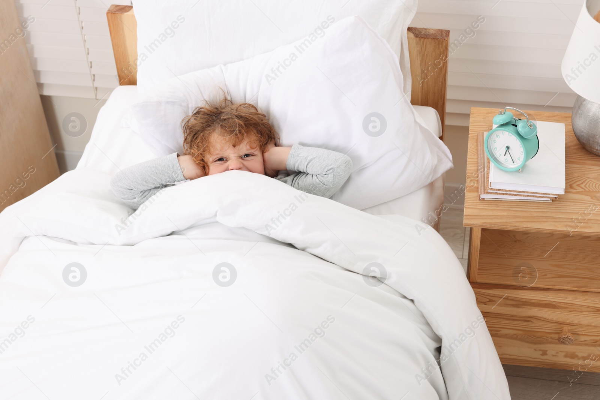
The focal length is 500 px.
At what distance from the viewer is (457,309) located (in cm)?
93

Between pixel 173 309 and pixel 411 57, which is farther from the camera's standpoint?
pixel 411 57

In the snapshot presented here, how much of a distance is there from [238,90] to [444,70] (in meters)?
0.58

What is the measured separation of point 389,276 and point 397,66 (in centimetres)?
54

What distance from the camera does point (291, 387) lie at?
0.75 m

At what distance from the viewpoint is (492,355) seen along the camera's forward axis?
3.19ft

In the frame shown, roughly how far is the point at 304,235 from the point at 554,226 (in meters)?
0.53

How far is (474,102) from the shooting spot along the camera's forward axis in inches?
62.6

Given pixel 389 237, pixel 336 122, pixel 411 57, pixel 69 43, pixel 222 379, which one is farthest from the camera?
pixel 69 43

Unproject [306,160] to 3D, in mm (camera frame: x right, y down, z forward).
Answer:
(14, -91, 1130)

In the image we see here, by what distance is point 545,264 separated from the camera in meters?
1.19

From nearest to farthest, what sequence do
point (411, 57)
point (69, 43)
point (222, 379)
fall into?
1. point (222, 379)
2. point (411, 57)
3. point (69, 43)

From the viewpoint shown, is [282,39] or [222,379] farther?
[282,39]

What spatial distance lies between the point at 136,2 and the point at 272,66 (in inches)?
17.8

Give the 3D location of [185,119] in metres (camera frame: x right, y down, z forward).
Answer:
(-0.28, -0.20, 1.21)

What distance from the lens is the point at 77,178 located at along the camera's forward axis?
4.01ft

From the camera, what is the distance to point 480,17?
4.67 feet

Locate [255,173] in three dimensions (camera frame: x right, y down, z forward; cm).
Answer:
(-10, -6, 107)

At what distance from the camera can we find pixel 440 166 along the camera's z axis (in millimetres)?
1247

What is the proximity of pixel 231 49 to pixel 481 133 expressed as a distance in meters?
0.68

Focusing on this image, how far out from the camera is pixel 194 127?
46.2 inches

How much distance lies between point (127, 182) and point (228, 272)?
1.43 feet

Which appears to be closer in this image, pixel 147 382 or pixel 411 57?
pixel 147 382
